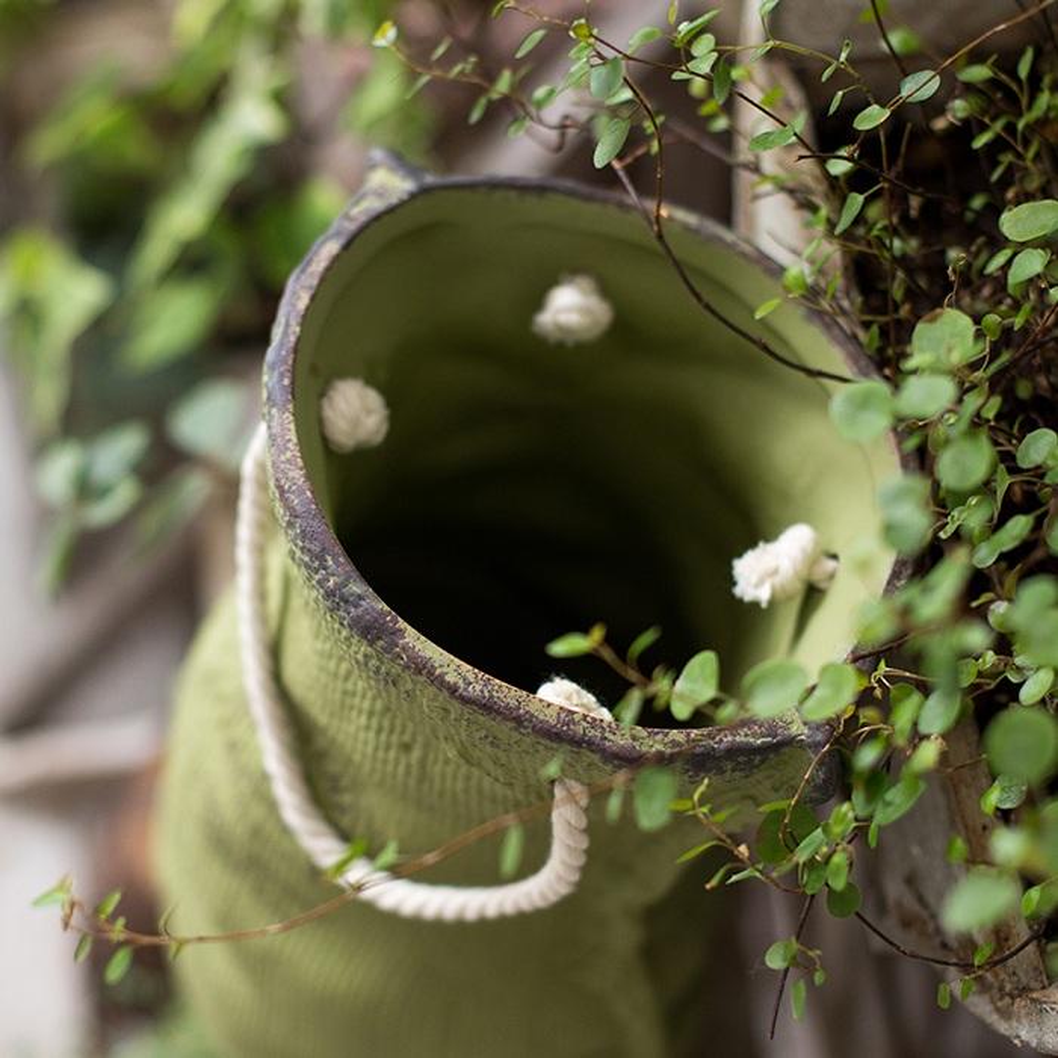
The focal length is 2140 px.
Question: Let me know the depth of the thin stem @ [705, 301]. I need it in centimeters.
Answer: About 55 centimeters.

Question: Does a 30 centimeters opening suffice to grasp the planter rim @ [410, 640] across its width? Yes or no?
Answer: Yes.

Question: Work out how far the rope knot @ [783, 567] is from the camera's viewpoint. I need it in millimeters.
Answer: About 548 millimeters.

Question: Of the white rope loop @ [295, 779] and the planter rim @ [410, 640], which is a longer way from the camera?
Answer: The white rope loop.

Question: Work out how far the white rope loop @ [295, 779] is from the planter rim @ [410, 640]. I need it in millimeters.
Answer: About 118 millimeters.

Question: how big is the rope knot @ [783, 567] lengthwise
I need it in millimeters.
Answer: About 25 millimeters.

